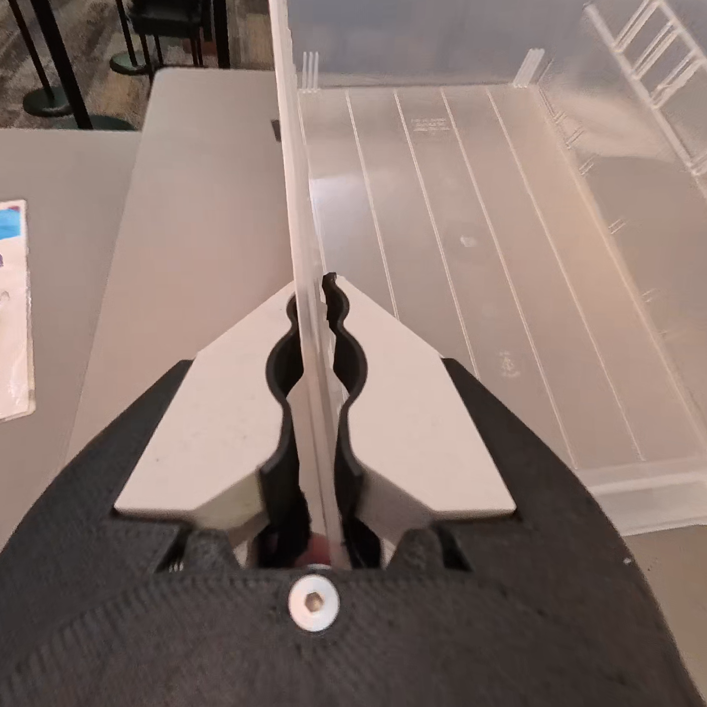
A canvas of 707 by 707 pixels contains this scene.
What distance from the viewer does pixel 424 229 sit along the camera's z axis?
0.24 meters

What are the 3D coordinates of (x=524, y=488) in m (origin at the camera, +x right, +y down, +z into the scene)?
(0.027, 0.022, 0.071)

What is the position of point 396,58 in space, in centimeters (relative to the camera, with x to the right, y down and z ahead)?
(2.8, -20.2, 26.3)

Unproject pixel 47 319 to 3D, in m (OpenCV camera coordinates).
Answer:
(-0.283, -0.033, 0.345)

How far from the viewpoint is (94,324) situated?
0.35 m

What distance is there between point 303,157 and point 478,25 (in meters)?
0.18

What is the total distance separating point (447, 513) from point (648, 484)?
132 mm

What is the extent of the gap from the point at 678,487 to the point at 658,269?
0.407 ft

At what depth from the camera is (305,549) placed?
24.1cm

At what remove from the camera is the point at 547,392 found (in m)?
0.22

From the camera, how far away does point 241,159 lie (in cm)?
39.3

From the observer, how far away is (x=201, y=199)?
0.35 m

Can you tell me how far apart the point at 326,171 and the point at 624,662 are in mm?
253

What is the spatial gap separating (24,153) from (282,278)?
441 millimetres

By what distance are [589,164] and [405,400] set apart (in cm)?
25.9

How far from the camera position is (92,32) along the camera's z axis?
213.4cm

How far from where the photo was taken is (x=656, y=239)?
23.0 cm

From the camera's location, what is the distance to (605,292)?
0.24 meters
